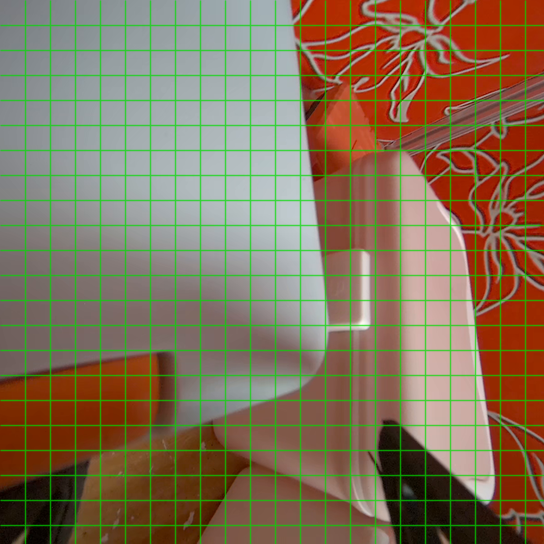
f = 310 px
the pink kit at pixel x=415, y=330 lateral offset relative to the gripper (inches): 4 right
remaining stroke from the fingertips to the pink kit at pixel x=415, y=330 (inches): 3
